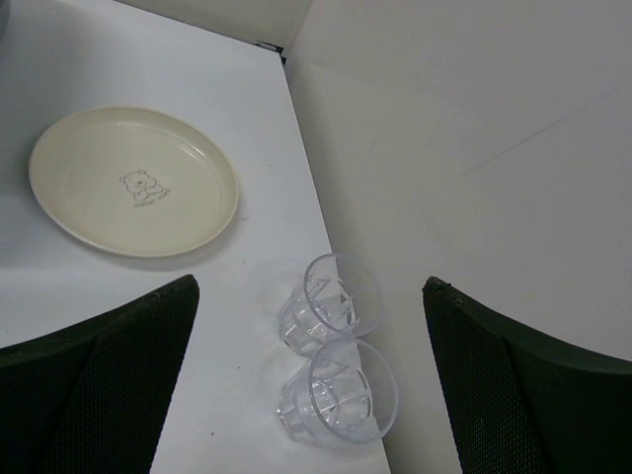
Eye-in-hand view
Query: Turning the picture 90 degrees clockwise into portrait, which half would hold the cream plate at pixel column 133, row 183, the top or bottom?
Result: Top.
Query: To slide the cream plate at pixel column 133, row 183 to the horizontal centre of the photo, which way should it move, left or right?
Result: Right.
